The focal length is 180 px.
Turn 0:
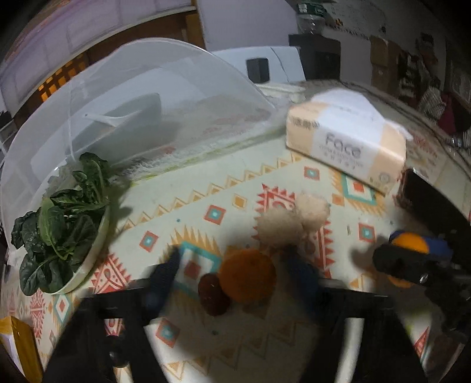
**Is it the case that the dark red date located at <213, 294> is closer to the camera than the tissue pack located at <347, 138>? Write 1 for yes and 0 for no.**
1

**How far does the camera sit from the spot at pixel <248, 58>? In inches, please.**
22.5 inches

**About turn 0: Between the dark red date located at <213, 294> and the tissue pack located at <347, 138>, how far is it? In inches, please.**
7.0 inches

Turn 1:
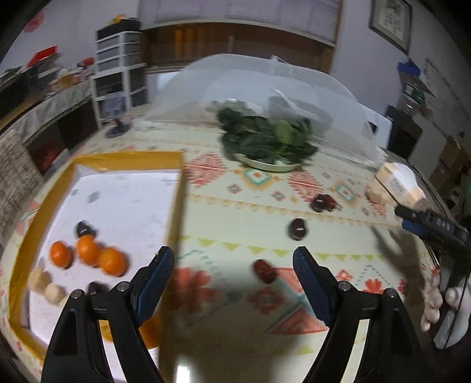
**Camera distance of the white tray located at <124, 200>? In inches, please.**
9.3 inches

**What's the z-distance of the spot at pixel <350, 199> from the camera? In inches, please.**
11.9 inches

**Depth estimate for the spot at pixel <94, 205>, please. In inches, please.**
8.7 inches

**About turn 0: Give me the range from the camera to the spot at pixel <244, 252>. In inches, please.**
4.4 inches

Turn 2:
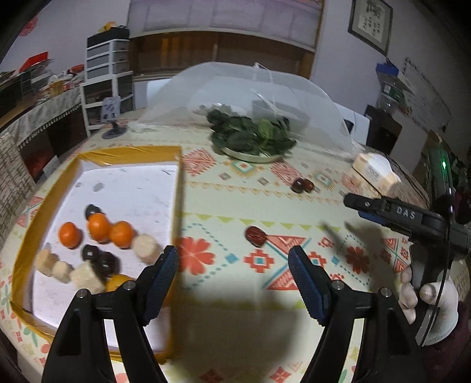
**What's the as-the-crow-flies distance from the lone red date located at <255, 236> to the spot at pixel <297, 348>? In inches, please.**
5.8 inches

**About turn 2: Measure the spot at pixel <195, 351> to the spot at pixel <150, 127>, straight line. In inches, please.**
19.7 inches

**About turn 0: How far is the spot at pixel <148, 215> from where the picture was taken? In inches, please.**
7.1 inches

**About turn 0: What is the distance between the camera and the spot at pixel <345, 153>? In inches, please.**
6.1 inches

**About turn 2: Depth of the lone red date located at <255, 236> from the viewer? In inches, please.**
8.7 inches

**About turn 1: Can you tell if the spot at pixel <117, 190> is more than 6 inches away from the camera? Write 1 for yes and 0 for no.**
1

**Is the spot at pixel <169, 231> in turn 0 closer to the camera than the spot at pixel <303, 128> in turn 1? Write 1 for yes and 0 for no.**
1

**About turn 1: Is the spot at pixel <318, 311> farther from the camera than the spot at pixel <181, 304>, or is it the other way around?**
the spot at pixel <181, 304>

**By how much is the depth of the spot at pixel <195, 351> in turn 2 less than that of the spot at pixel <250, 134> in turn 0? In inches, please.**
3.9 inches

